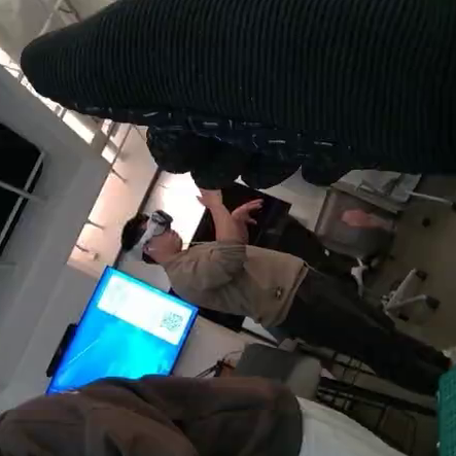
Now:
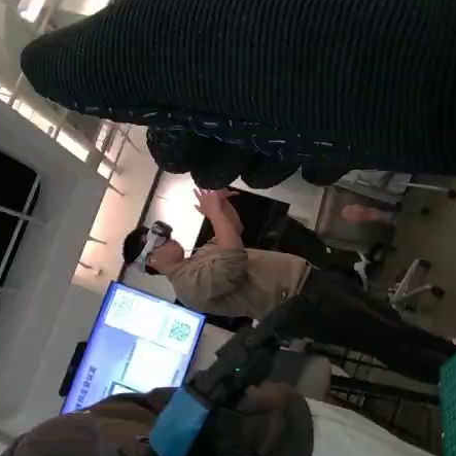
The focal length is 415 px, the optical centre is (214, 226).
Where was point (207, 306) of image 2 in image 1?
[201, 298]
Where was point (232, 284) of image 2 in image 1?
[227, 276]
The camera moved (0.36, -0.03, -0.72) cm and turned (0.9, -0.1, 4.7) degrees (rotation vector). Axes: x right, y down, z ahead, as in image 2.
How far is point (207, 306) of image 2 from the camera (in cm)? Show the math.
Same point in image 1: (201, 298)
Lens distortion: small
With the camera's turn undone = (201, 298) rotated by (-0.9, 0.1, -4.7) degrees = (208, 306)
Disparity in x = 208 - 207 = 1 px, too small to triangulate
Estimated depth ≈ 140.8 cm
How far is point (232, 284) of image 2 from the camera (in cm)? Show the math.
Same point in image 1: (227, 276)
Lens distortion: small
With the camera's turn undone = (227, 276) rotated by (-0.9, 0.1, -4.7) degrees = (232, 281)
Disparity in y = 281 - 284 = -3 px, too small to triangulate
Estimated depth ≈ 136.1 cm
